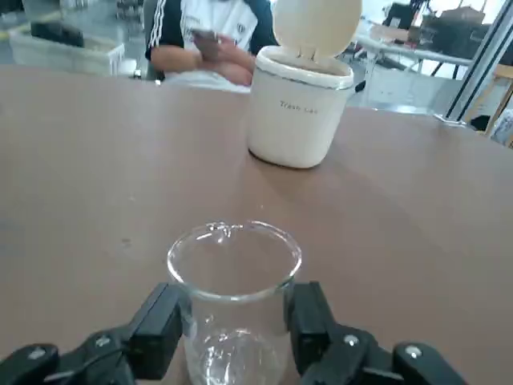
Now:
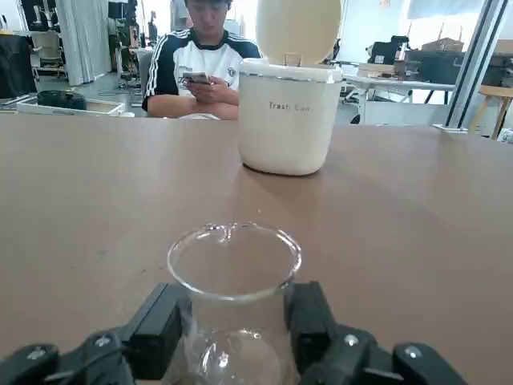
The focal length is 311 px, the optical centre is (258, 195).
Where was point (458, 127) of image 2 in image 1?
[458, 118]
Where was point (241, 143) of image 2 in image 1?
[249, 132]
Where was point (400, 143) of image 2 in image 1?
[399, 135]
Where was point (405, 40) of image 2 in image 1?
[426, 0]
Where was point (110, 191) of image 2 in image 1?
[126, 173]
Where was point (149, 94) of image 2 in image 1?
[153, 44]
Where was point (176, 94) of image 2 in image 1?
[181, 46]
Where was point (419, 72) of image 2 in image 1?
[433, 41]
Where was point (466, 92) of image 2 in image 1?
[471, 87]
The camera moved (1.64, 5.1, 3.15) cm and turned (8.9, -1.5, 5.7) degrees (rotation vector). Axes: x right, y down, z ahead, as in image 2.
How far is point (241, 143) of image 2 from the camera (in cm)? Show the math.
Match in image 1: (249, 132)
Lens distortion: small
Corrected for the turn = (249, 132) rotated by (-8.9, 1.5, -5.7) degrees = (254, 182)
Disparity in y = 182 − 143 = 39 px
Pixels from centre = 182 − 195 = -13 px
Depth = (focal length × move down − pixels from centre × move ahead) ÷ disparity = (311 × 5.1 − (-13) × 3.15) ÷ 39 = (1586.1 − (-40.95)) ÷ 39 = 1627.05 ÷ 39 = 41.7 cm
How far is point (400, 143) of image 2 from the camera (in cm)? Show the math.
Match in image 1: (399, 135)
Lens distortion: small
Corrected for the turn = (399, 135) rotated by (-8.9, 1.5, -5.7) degrees = (402, 170)
Disparity in y = 170 − 143 = 27 px
Pixels from centre = 170 − 195 = -25 px
Depth = (focal length × move down − pixels from centre × move ahead) ÷ disparity = (311 × 5.1 − (-25) × 3.15) ÷ 27 = (1586.1 − (-78.75)) ÷ 27 = 1664.85 ÷ 27 = 61.7 cm
